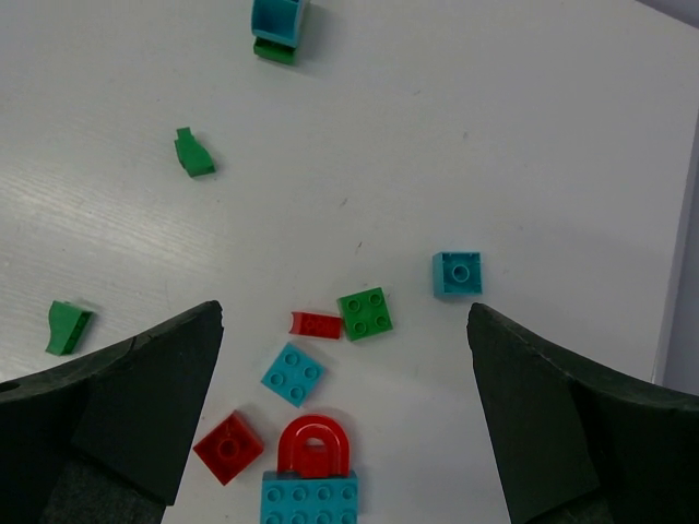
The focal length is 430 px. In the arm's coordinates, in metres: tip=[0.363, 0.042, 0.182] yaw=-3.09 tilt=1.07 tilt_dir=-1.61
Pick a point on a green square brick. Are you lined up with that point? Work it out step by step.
Green square brick: pixel (365, 310)
Spot straight below the gripper: (317, 326)
Error right in the picture ≈ 0.033 m
Error up in the picture ≈ 0.011 m
Picture right, in the arm's axes = (cos(yaw), sin(yaw)) = (cos(-3.09), sin(-3.09)) = (-0.999, -0.052)
Picture up, in the arm's axes = (-sin(yaw), cos(yaw)) = (0.052, -0.999)
Move = error right * picture right + error up * picture up = 0.033 * (-0.999, -0.052) + 0.011 * (0.052, -0.999) = (-0.032, -0.013) m
Goal = tip + move = (0.363, 0.042) + (-0.032, -0.013) = (0.331, 0.029) m
Length of the move = sqrt((-0.032)^2 + (-0.013)^2) = 0.035 m
Lined up (within 0.02 m)? 0.035 >= 0.02, so no
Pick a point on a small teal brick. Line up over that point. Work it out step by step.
Small teal brick: pixel (295, 373)
Spot straight below the gripper: (317, 326)
Error right in the picture ≈ -0.015 m
Error up in the picture ≈ -0.032 m
Picture right, in the arm's axes = (cos(yaw), sin(yaw)) = (cos(-3.09), sin(-3.09)) = (-0.999, -0.052)
Picture up, in the arm's axes = (-sin(yaw), cos(yaw)) = (0.052, -0.999)
Move = error right * picture right + error up * picture up = -0.015 * (-0.999, -0.052) + (-0.032) * (0.052, -0.999) = (0.013, 0.033) m
Goal = tip + move = (0.363, 0.042) + (0.013, 0.033) = (0.376, 0.075) m
Length of the move = sqrt(0.013^2 + 0.033^2) = 0.035 m
Lined up to begin with (within 0.02 m)? 0.035 >= 0.02, so no
